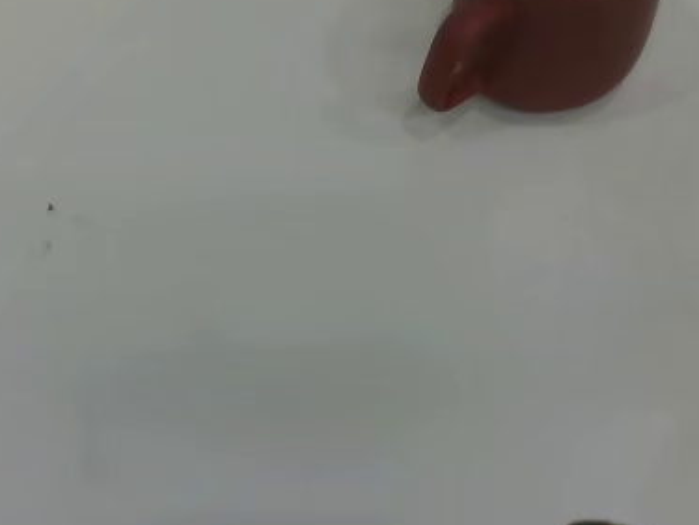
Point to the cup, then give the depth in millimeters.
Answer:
(563, 2), 513 millimeters

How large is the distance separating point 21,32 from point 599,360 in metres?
0.34

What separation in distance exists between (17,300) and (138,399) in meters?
0.08

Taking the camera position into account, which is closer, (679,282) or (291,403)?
(291,403)

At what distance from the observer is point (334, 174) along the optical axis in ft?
1.87

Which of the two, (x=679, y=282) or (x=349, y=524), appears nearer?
(x=349, y=524)

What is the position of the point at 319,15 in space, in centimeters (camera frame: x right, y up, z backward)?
(-1.6, 13.1, -61.9)

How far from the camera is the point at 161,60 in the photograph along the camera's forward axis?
601 millimetres

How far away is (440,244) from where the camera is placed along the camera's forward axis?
1.808 feet

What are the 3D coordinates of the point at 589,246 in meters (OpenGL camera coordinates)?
(0.113, 0.007, -0.553)

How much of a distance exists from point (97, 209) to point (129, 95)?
0.07 m

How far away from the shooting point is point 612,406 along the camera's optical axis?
513 mm

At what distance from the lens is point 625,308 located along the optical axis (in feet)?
1.76

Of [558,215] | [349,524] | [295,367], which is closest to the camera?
[349,524]

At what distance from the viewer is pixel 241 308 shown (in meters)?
0.53

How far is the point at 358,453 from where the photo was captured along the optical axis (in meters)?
0.50

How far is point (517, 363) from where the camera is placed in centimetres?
52.1

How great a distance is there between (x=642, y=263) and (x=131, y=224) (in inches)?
9.56
